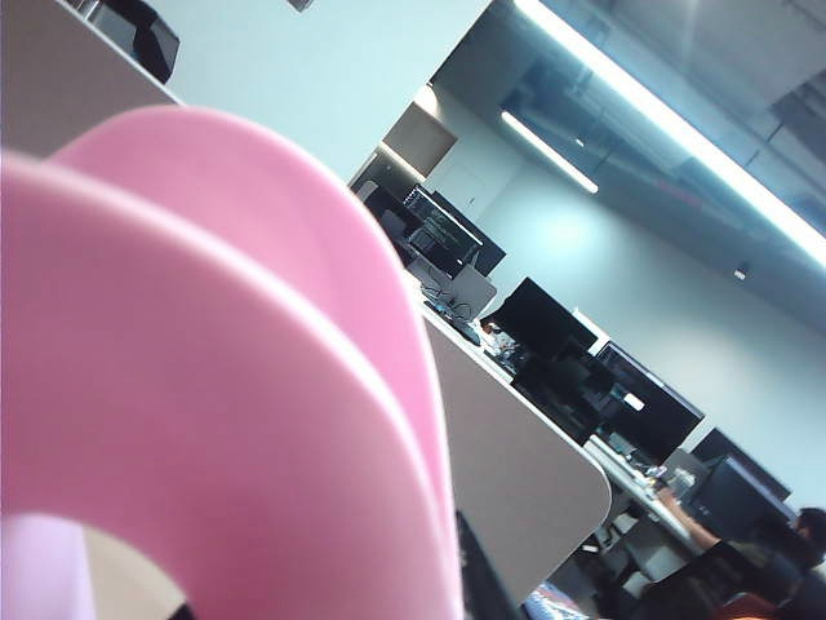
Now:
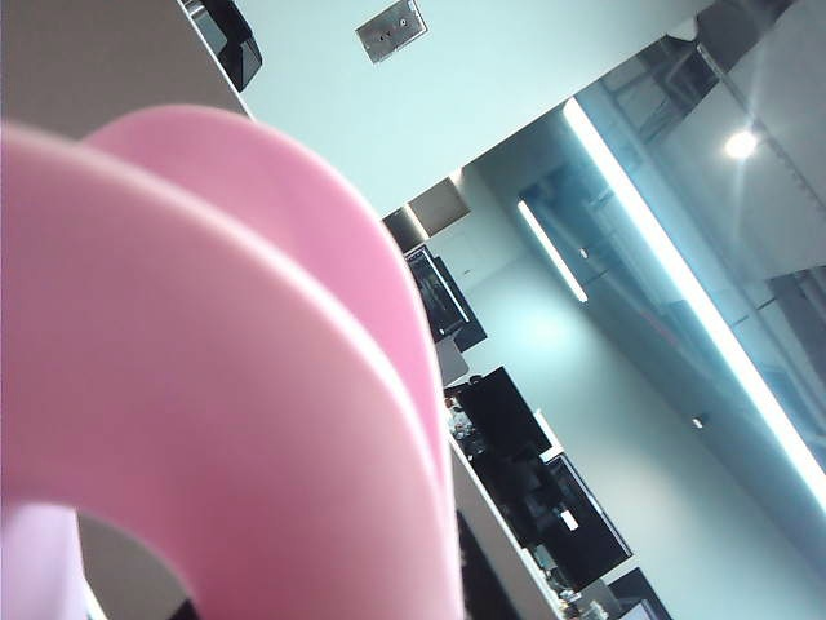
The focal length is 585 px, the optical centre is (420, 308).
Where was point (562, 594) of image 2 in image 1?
[647, 473]
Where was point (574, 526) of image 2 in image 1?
[640, 405]
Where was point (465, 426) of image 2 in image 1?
[509, 345]
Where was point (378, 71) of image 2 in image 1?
[306, 18]
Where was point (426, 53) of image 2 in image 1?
out of view
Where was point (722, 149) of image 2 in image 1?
out of view
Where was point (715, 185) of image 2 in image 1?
[690, 28]
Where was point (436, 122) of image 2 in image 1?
[383, 51]
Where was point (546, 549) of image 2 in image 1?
[619, 435]
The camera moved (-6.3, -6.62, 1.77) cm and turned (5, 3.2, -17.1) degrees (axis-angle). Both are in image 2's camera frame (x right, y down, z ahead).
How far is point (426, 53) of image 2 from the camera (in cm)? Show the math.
Same point in image 1: out of view, so can't triangulate
Depth by eye: about 201.0 cm
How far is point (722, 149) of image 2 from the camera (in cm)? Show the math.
Same point in image 1: out of view, so can't triangulate
Depth by eye: about 322.5 cm
